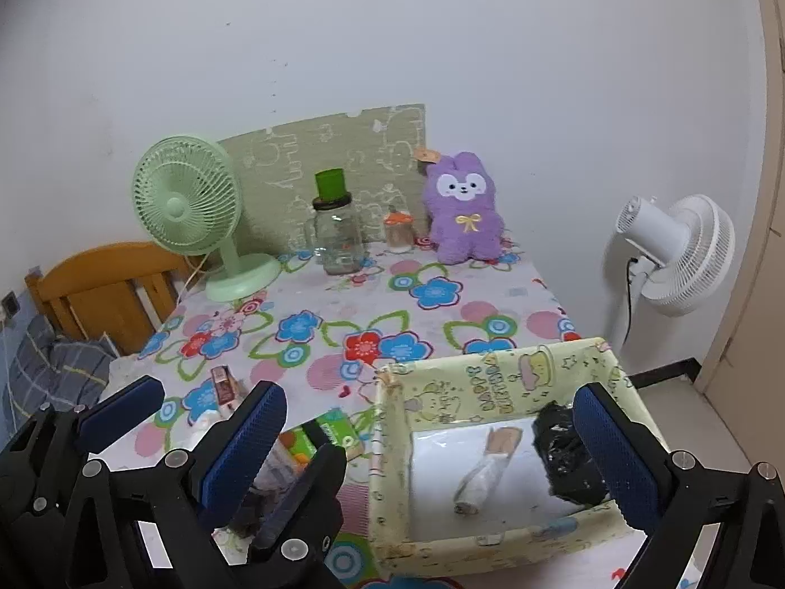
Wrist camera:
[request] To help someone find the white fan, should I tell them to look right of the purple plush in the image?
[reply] Yes.
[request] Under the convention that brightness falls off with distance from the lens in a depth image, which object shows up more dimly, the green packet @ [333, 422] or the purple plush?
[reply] The purple plush.
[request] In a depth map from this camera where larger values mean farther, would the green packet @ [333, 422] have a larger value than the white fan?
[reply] No.
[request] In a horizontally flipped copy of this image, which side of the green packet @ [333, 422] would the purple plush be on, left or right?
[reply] Left.
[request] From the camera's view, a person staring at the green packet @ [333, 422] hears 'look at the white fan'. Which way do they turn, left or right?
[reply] Right.
